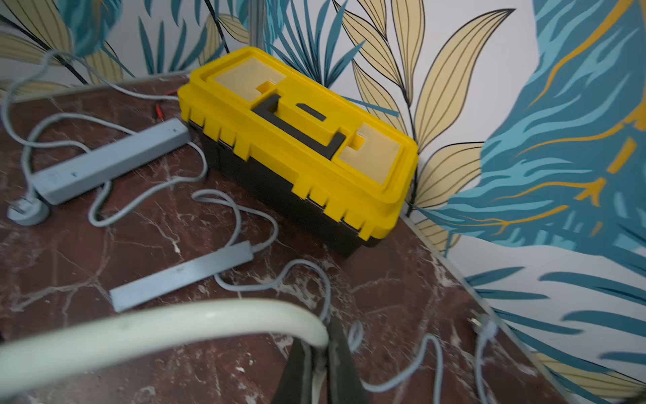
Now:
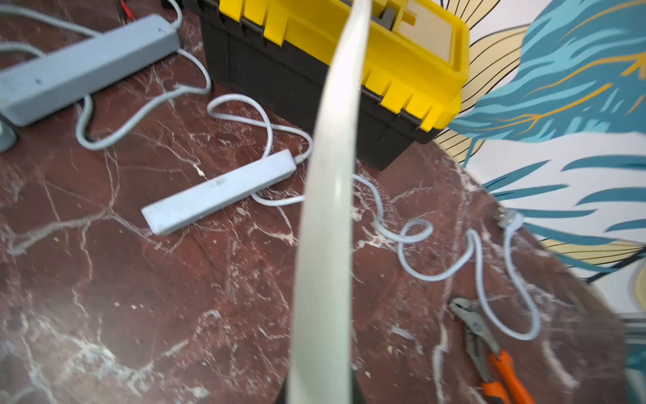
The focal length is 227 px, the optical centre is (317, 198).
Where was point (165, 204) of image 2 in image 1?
[130, 287]
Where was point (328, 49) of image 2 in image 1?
[280, 167]
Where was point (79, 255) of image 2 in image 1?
[59, 317]
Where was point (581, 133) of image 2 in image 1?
[550, 246]
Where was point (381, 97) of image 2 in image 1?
[323, 207]
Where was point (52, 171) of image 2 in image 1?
[64, 242]
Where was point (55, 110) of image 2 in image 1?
[81, 193]
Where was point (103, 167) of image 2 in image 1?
[101, 241]
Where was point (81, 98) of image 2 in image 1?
[102, 183]
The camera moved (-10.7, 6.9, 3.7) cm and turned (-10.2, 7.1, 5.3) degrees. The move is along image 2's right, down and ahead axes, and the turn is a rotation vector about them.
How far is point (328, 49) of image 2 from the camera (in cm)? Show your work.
Match in image 1: (280, 167)
Lens distortion: small, but non-square pixels can throw off triangulation
Estimated depth ≈ 25.4 cm
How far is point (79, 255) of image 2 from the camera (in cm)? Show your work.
Match in image 1: (59, 317)
Lens distortion: small, but non-square pixels can throw off triangulation
Estimated depth ≈ 23.4 cm
